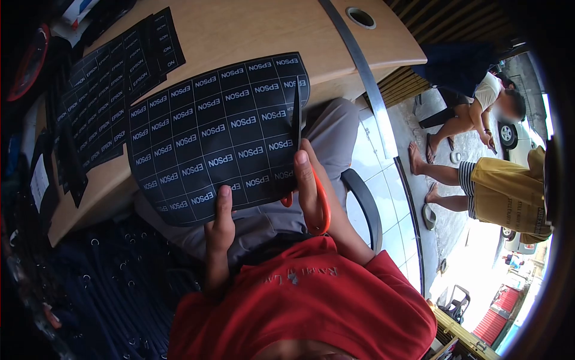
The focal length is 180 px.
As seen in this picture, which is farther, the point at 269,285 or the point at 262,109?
the point at 269,285

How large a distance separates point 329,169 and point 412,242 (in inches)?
47.47

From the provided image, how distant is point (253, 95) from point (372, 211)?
0.394m

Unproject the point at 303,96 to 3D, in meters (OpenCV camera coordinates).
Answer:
(0.038, -0.122, 0.243)

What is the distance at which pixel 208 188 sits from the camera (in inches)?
9.06

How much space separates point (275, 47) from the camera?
0.225 m

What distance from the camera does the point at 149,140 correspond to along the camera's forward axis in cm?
21.8

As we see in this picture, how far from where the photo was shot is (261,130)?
0.739 ft

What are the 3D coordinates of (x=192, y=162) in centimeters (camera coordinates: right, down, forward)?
(-10.9, -2.5, 21.8)

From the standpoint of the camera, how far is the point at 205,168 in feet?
0.725

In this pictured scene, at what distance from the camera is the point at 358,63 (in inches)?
9.17

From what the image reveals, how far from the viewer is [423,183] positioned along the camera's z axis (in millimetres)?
1092

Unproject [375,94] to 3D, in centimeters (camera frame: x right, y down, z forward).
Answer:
(15.6, -13.7, 23.8)

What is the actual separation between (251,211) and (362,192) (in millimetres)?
293

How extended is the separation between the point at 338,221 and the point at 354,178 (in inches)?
10.05

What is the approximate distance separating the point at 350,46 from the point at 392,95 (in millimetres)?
753

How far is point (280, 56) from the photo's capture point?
224 millimetres

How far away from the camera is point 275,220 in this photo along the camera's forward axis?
40.4cm

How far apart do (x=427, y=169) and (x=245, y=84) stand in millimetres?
1345
